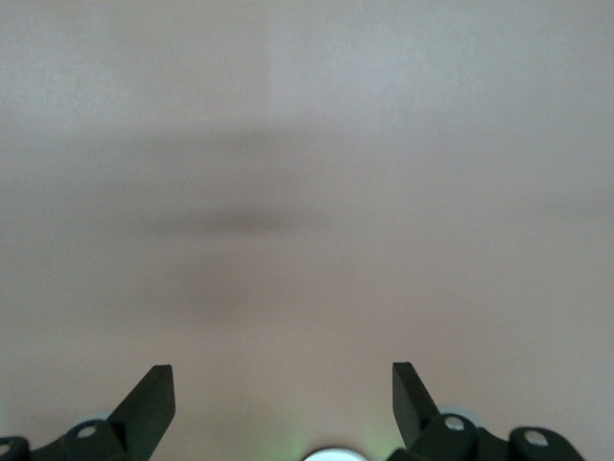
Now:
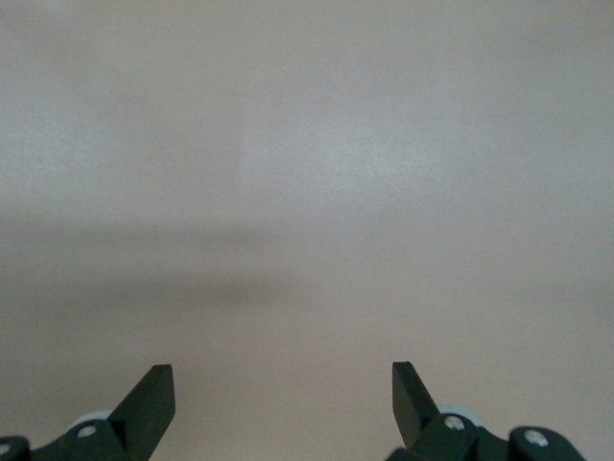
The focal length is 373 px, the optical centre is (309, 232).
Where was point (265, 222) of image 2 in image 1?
[302, 170]
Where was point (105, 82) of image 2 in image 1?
[102, 17]
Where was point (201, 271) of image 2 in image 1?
[239, 227]
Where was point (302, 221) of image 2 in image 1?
[344, 167]
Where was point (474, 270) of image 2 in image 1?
[540, 210]
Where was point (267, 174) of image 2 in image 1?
[301, 115]
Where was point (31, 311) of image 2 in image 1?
[75, 275]
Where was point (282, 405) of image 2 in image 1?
[331, 352]
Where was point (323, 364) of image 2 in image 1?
[372, 313]
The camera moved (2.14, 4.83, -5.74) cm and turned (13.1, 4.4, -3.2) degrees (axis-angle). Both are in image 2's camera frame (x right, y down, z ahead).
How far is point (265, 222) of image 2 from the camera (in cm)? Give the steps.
Same point in image 1: (302, 170)
Lens distortion: small
With the camera's turn undone = (302, 170) rotated by (-13.1, -4.4, 3.2) degrees = (274, 255)
Shift in y = 255 - 222 = 33 px
Pixels from centre = 255 - 232 = 23 px
Depth = (focal length * move down - pixels from centre * move ahead) / shift = (373 * 4.83 - 23 * (-5.74)) / 33 = (1801.59 - (-132.02)) / 33 = 1933.61 / 33 = 58.6 cm
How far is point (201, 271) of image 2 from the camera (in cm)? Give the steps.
Same point in image 1: (239, 227)
Lens distortion: small
With the camera's turn undone = (239, 227) rotated by (-13.1, -4.4, 3.2) degrees = (205, 309)
Shift in y = 309 - 271 = 38 px
Pixels from centre = 309 - 232 = 77 px
Depth = (focal length * move down - pixels from centre * move ahead) / shift = (373 * 4.83 - 77 * (-5.74)) / 38 = (1801.59 - (-441.98)) / 38 = 2243.57 / 38 = 59.0 cm
